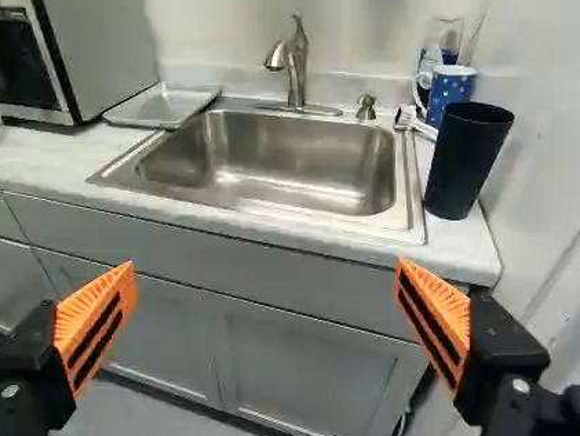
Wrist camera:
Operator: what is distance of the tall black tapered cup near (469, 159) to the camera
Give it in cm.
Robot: Maybe 47.9 centimetres.
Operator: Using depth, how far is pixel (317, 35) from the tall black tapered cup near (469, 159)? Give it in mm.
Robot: Roughly 611 millimetres.
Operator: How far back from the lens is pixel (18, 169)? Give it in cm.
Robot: Somewhere near 64.4 centimetres.
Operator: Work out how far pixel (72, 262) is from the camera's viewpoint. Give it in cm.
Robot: Close to 74.7 centimetres.
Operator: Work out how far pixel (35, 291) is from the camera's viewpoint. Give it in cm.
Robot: About 88.9 centimetres from the camera.
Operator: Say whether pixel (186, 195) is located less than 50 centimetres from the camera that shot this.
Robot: No
